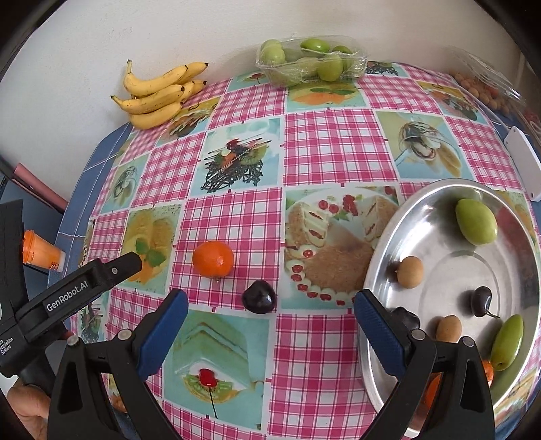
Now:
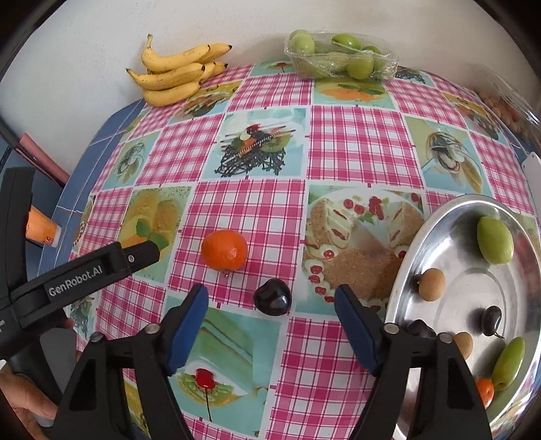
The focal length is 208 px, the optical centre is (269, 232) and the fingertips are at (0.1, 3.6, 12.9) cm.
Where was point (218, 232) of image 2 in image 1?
[206, 243]
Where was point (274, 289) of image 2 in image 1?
[259, 289]
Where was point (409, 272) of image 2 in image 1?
[382, 262]
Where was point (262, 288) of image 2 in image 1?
[248, 290]
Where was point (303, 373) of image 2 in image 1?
[294, 365]
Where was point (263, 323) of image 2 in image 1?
[253, 321]
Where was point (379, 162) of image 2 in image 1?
[352, 161]
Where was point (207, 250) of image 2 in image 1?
[196, 260]
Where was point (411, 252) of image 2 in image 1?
[382, 242]
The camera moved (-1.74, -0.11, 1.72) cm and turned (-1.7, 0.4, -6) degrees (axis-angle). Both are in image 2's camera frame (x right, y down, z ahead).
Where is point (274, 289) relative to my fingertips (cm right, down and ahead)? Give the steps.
In image 1: (259, 289)
Lens distortion: small
With the camera's turn undone = (259, 289) rotated by (1.7, -0.4, 6) degrees = (252, 281)
Disparity in x = 252 - 274 = -22 px
Pixels from centre = 252 - 269 = -17 px
Depth = (focal length * move right - pixels from centre * move ahead) / disparity = (208 * (-1.74) - (-17) * 1.72) / (-22) = (-361.92 - (-29.24)) / (-22) = -332.68 / (-22) = 15.1 cm
Right of the camera = (x - centre x) * depth / focal length = (274 - 269) * 15.1 / 208 = 0.4 cm
Down from the camera = (y - centre y) * depth / focal length = (289 - 232) * 15.1 / 208 = 4.1 cm
From the fingertips = (right, down, depth) - fingertips = (0.4, 4.1, 15.1) - (0.1, 3.6, 12.9) = (0.3, 0.5, 2.2) cm
Is that point where the fingertips would close? no
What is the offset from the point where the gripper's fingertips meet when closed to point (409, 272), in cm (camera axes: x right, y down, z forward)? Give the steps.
In image 1: (382, 262)
Lens distortion: too large to triangulate
Depth by eye ~ 11.2 cm
Right of the camera ~ 9.2 cm
Down from the camera ~ 2.6 cm
From the fingertips = (right, down, depth) - fingertips = (9.2, 2.6, 11.2) - (0.1, 3.6, 12.9) = (9.1, -1.0, -1.7) cm
Is that point where the fingertips would close? no
